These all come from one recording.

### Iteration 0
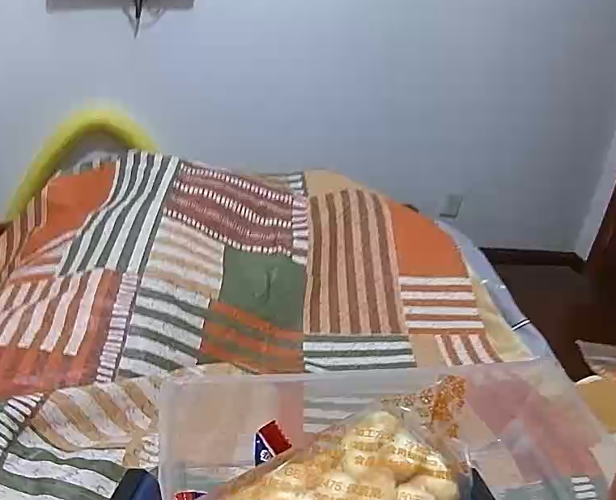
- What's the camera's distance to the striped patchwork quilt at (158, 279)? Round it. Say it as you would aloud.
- forty-nine centimetres
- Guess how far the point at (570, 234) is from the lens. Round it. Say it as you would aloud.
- two hundred thirteen centimetres
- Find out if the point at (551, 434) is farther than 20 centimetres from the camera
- yes

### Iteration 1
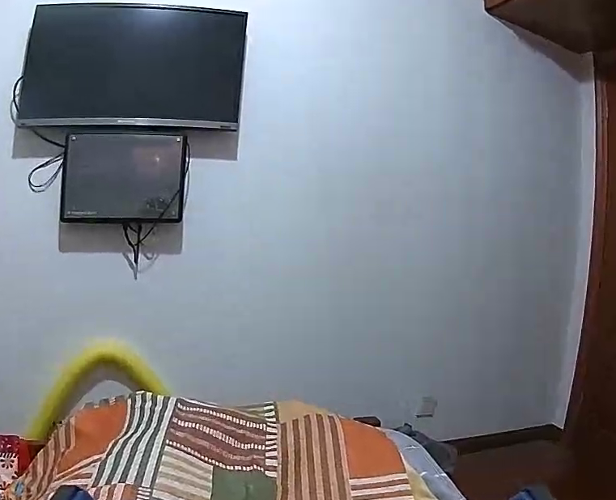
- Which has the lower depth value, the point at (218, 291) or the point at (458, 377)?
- the point at (218, 291)
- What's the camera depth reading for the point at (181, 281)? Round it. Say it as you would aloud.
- one hundred fifty-nine centimetres
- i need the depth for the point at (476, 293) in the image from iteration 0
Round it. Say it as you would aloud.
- sixty-three centimetres
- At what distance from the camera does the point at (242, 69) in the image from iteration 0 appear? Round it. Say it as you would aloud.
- one hundred thirty-eight centimetres
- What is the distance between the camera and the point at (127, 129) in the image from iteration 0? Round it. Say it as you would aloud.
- one hundred thirty-three centimetres
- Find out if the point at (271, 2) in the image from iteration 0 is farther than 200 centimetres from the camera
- no
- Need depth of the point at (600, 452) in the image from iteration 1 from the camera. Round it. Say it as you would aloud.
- one hundred eighty-seven centimetres
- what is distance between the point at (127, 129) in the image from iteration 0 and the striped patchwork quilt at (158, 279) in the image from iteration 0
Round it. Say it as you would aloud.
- ninety-nine centimetres
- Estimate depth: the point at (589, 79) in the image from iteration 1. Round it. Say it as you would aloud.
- two hundred fifteen centimetres
